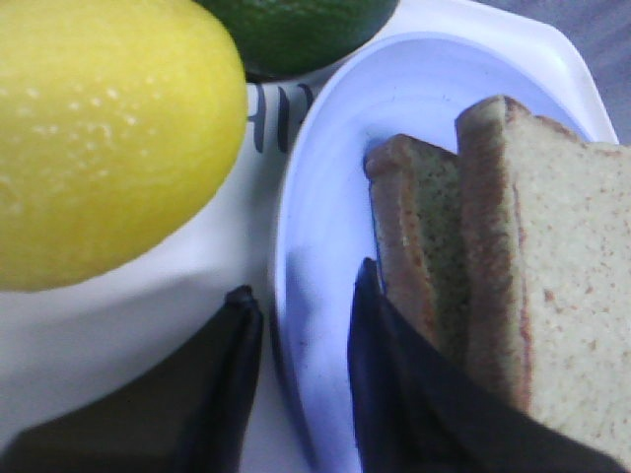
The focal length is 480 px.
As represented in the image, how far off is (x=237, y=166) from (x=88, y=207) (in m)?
0.074

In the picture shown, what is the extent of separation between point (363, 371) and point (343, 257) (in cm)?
6.6

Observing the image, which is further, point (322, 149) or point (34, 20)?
point (322, 149)

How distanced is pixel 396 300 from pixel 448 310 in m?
0.018

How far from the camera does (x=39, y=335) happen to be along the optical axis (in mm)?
118

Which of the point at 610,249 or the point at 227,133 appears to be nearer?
the point at 227,133

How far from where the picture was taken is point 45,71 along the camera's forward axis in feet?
0.291

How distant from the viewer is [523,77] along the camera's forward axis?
0.760 feet

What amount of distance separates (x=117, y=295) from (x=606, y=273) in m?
0.150

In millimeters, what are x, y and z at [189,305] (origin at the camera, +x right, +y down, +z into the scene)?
(-37, 26, 140)

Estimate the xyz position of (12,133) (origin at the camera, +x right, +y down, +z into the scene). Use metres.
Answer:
(-0.053, -0.014, 0.086)

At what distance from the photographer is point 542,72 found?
0.320 meters

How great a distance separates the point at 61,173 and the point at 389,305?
7.3cm

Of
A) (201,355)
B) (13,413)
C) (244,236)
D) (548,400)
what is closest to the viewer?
(201,355)

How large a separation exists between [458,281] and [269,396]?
0.226 ft

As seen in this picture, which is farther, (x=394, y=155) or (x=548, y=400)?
(x=394, y=155)

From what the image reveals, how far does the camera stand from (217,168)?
0.379 feet

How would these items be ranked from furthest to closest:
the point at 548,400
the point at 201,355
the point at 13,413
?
the point at 548,400 → the point at 13,413 → the point at 201,355

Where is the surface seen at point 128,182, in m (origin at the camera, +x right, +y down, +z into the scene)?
(-0.038, -0.006, 0.098)

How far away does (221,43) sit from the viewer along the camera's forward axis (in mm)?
113

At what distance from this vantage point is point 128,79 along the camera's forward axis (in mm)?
97

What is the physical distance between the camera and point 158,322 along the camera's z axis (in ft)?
0.439

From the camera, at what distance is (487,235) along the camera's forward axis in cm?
14.3
